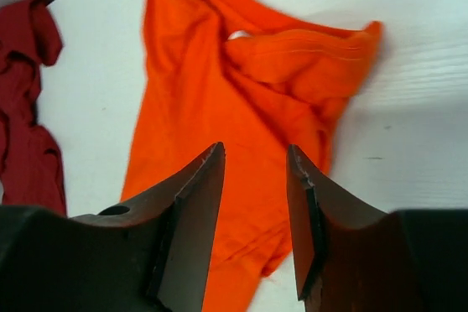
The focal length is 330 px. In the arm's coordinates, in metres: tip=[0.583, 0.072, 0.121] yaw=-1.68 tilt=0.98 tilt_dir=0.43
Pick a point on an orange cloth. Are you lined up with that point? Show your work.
Orange cloth: pixel (273, 89)
Where the gripper would land if lowered vertically: (347, 129)
Error right in the picture ≈ -0.052 m
Error up in the picture ≈ 0.027 m
Picture right, in the arm's axes = (cos(yaw), sin(yaw)) = (cos(-1.68), sin(-1.68)) = (-0.109, -0.994)
Picture up, in the arm's axes = (-sin(yaw), cos(yaw)) = (0.994, -0.109)
Move = error right × picture right + error up × picture up = -0.052 × (-0.109, -0.994) + 0.027 × (0.994, -0.109) = (0.033, 0.049) m
New position = tip + move = (0.583, 0.072) + (0.033, 0.049) = (0.616, 0.121) m
Distance to move = √(0.033² + 0.049²) = 0.059 m
Lined up (within 0.02 m)? 0.059 ≥ 0.02, so no
